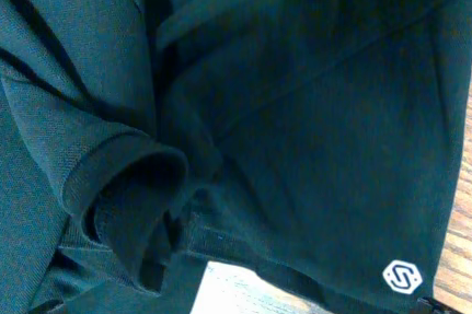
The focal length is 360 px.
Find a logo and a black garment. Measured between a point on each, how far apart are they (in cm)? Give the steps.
Logo: at (400, 274), depth ~ 18.9 cm
Black garment: at (222, 128), depth ~ 17.6 cm
Difference across the image ~ 12.0 cm
Depth difference = 18.9 - 17.6 = 1.3 cm
Total distance = sqrt(difference across the image**2 + depth difference**2) = sqrt(12.0**2 + 1.3**2) = 12.1 cm
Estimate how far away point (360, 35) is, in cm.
17.2
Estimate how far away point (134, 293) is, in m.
0.19
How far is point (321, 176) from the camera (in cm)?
18.4
